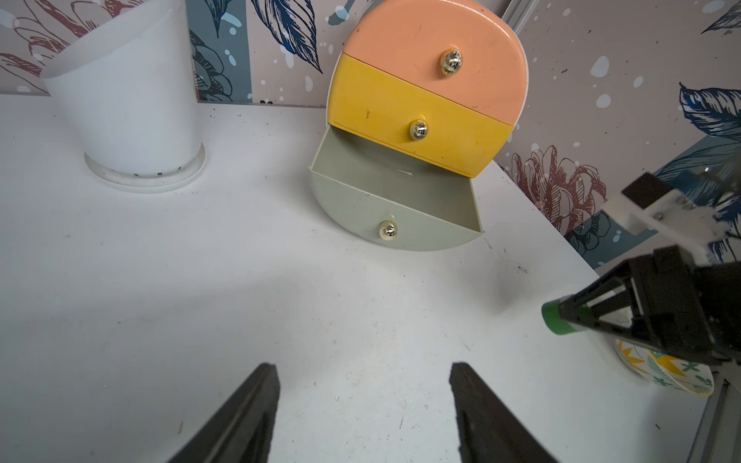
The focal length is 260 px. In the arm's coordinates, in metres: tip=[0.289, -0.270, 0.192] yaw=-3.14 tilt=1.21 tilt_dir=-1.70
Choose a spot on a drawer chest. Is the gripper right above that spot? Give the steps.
Drawer chest: pixel (425, 100)
Spot straight below the gripper: (298, 428)
Gap right in the image ~ 0.080 m
Gap up in the image ~ 0.286 m
Image right, in the arm's axes = (cos(yaw), sin(yaw)) = (cos(-3.14), sin(-3.14)) = (-1.000, -0.002)
Image up, in the arm's axes = (-sin(yaw), cos(yaw)) = (0.002, -1.000)
Move = gap right * image right + gap up * image up = 0.080 * (-1.000, -0.002) + 0.286 * (0.002, -1.000) = (-0.079, -0.286) m
Goal = tip + move = (0.289, -0.270) + (-0.079, -0.286) = (0.210, -0.556) m
Distance to move = sqrt((-0.079)**2 + (-0.286)**2) = 0.297 m
Lined up (within 0.02 m)? 0.297 >= 0.02, so no
